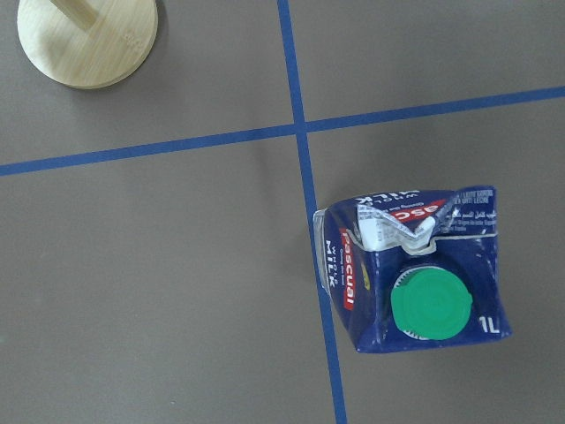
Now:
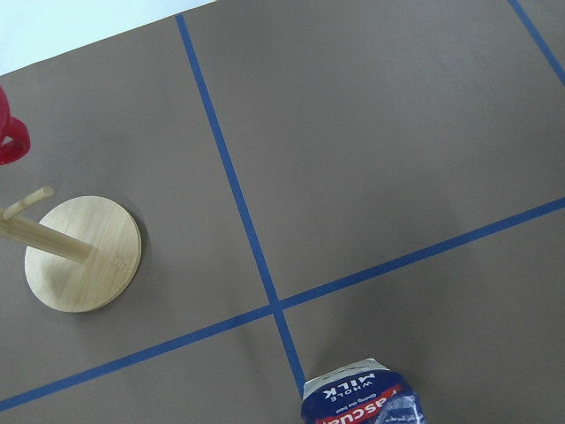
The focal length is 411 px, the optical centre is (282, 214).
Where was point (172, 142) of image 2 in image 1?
out of view
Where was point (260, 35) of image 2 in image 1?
out of view
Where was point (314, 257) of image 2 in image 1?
[354, 82]
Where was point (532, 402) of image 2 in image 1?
[540, 274]
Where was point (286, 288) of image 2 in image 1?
[315, 110]
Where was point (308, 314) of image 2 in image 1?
[334, 143]
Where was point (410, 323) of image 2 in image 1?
[440, 174]
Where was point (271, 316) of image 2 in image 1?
[293, 137]
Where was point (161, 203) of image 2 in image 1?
out of view
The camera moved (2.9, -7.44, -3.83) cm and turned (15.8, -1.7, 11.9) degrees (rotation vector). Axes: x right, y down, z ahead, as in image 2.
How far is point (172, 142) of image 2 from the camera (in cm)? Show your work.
Same point in image 1: out of view, so can't triangulate
Depth by eye ≈ 49.7 cm
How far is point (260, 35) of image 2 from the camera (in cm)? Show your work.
Same point in image 1: out of view, so can't triangulate
Depth by eye ≈ 53.0 cm
